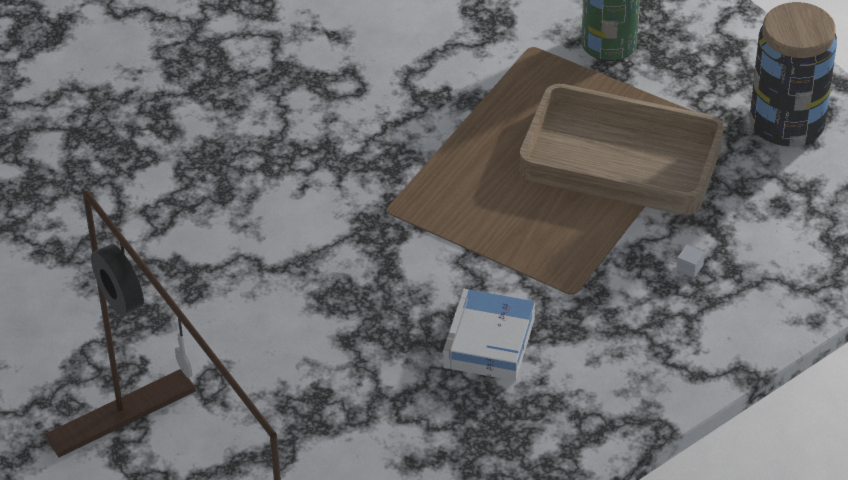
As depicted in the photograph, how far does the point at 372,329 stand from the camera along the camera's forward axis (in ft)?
8.771

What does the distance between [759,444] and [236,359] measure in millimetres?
1094

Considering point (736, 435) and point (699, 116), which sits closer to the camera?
point (699, 116)

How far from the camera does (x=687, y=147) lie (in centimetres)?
284.8

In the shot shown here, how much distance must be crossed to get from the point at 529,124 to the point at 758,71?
0.886ft

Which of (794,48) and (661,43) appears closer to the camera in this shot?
(794,48)

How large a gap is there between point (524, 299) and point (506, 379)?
0.093 meters

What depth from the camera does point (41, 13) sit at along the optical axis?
3.029 m

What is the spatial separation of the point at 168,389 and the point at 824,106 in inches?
31.87

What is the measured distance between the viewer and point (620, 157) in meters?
2.839

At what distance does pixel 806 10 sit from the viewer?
278.6 cm

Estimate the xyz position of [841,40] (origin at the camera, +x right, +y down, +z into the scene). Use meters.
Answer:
(0.677, -0.324, 4.071)

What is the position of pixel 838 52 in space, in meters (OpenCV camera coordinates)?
(0.669, -0.303, 4.052)

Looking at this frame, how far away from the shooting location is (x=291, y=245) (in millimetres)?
2759

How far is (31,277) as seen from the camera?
2.732m

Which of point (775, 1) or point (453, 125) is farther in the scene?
point (775, 1)

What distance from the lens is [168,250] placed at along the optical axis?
2757 mm
